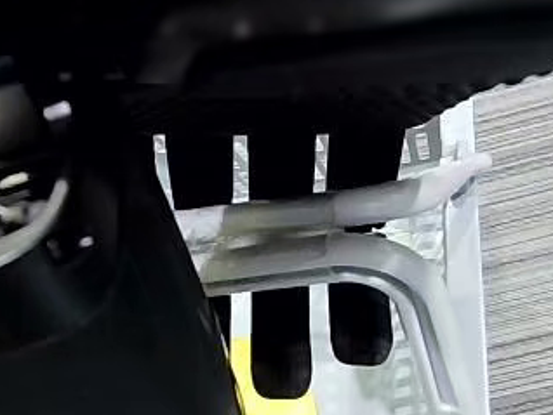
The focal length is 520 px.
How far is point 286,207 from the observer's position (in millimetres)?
99

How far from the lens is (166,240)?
68 millimetres

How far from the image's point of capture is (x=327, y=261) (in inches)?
3.81

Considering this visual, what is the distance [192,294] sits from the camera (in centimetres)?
7.3

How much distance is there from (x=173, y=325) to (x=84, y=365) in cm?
1.3

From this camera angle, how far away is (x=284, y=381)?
133 millimetres

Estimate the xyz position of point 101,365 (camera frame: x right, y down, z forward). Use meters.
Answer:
(-0.022, 0.020, 0.062)

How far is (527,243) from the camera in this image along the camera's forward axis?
0.69 meters

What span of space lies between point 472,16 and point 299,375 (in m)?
0.10

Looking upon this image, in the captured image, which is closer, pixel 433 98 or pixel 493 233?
pixel 433 98

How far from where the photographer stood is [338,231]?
0.328 ft

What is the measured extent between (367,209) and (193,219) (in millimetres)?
33

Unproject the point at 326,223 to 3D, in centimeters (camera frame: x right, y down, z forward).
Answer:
(0.9, 0.3, 9.9)

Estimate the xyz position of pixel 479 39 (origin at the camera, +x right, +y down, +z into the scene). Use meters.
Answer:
(0.020, -0.016, 0.058)

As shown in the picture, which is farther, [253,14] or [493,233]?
[493,233]

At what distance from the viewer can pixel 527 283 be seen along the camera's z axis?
659 mm

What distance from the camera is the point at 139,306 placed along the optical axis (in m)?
0.06

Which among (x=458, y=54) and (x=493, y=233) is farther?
(x=493, y=233)

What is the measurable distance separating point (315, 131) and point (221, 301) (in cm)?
4.2

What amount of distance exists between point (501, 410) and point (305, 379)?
53.1 cm

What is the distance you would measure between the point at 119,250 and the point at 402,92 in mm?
40
